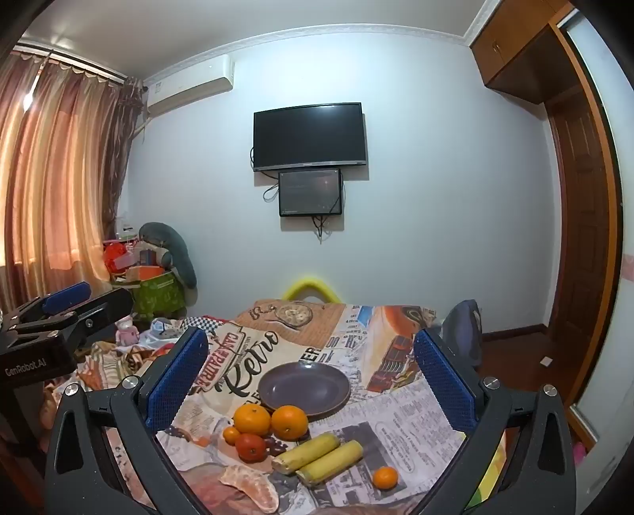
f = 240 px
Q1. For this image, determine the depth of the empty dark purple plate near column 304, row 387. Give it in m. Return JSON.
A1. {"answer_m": 0.49}

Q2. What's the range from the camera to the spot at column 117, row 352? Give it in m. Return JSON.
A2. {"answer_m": 0.69}

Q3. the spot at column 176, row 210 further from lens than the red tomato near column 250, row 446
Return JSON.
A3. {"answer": true}

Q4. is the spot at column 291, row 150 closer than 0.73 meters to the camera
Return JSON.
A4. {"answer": false}

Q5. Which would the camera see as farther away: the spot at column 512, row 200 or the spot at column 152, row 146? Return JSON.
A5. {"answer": "spot at column 152, row 146"}

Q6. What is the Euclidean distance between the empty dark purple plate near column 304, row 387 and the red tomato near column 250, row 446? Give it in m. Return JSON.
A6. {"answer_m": 0.22}

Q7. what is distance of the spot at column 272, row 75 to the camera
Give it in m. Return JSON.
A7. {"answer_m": 1.42}

